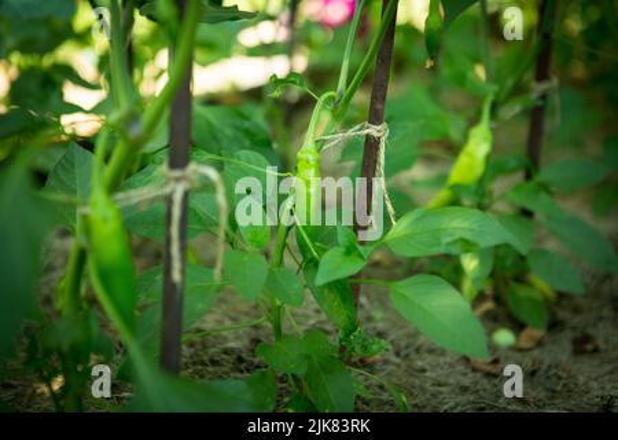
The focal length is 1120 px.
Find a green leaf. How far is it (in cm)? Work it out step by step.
Pixel: (203, 393)
Edges: (136, 392), (275, 395)
Span in the image = √((275 − 136)² + (395 − 392)²) = 139 px
True span ≈ 11.0 cm
Distance = focal length × true span / span in the image = 1120 × 11.0 / 139 = 88.6 cm
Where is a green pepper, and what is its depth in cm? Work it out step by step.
Pixel: (110, 257)
Edges: (96, 187), (127, 329)
Span in the image = √((127 − 96)² + (329 − 187)²) = 145 px
True span ≈ 11.3 cm
Distance = focal length × true span / span in the image = 1120 × 11.3 / 145 = 87.3 cm
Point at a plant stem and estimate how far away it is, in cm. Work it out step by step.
Pixel: (278, 264)
Edges: (276, 340), (282, 222)
Span in the image = √((282 − 276)² + (340 − 222)²) = 118 px
True span ≈ 10.9 cm
Distance = focal length × true span / span in the image = 1120 × 10.9 / 118 = 103.5 cm
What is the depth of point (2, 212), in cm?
82.2
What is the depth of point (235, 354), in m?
1.239
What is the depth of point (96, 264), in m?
0.875
